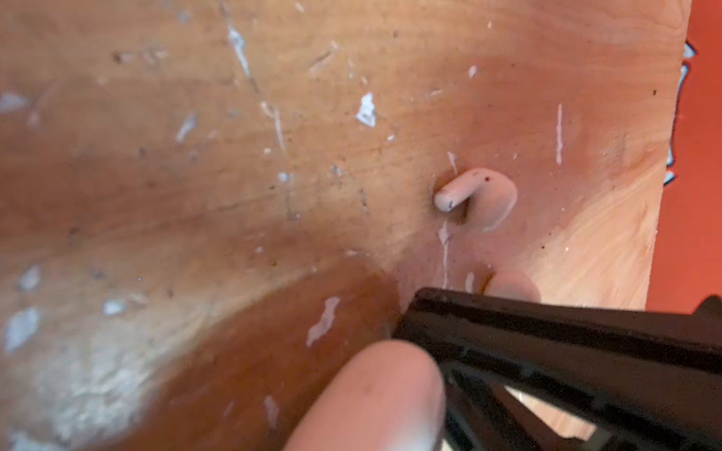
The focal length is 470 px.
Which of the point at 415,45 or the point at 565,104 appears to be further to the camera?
the point at 565,104

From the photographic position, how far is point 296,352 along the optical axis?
0.098 m

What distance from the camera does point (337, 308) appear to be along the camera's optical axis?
0.351 ft

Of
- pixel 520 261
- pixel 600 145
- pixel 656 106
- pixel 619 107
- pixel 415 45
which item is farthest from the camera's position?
pixel 656 106

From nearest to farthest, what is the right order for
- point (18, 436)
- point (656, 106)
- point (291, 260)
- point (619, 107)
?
point (18, 436) → point (291, 260) → point (619, 107) → point (656, 106)

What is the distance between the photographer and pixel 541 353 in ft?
0.351

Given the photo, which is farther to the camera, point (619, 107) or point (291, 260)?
point (619, 107)

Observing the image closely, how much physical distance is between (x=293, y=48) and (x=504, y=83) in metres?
0.095

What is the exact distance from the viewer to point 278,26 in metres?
0.081

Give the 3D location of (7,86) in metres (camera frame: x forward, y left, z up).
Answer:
(0.054, 0.040, 0.015)

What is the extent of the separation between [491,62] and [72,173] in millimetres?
122

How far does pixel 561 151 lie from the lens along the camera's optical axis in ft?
0.705

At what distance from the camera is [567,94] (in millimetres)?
209

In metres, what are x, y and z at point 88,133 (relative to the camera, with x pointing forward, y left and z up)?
(0.061, 0.035, 0.011)

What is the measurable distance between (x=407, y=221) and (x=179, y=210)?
6.5 cm

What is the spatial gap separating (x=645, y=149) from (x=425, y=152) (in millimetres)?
350

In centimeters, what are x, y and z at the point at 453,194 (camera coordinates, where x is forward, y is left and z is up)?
(13.3, -2.6, 0.8)

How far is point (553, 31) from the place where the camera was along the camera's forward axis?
0.183 metres

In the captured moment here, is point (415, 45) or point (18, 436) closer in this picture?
point (18, 436)

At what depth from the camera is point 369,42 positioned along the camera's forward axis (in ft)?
0.329

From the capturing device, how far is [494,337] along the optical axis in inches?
4.45

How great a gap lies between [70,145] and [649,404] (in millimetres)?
106

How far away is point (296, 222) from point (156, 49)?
38mm
